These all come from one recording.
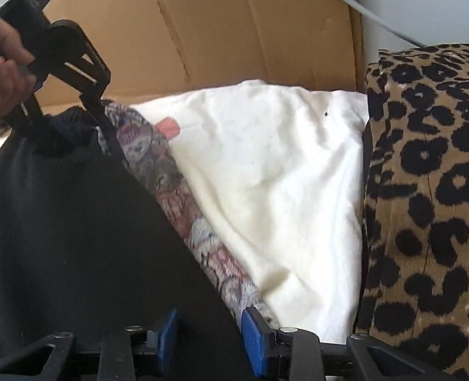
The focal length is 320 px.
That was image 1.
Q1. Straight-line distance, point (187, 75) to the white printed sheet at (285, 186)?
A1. 269 millimeters

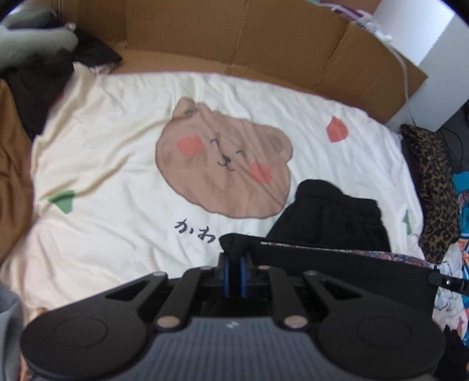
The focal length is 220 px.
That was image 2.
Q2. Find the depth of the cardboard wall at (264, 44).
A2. 368 millimeters

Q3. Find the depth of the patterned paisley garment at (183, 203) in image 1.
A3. 241 millimeters

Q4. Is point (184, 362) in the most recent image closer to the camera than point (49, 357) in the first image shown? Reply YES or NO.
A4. YES

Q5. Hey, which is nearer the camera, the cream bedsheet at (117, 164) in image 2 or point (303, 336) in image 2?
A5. point (303, 336) in image 2

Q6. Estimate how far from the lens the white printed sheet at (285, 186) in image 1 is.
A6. 240 millimeters

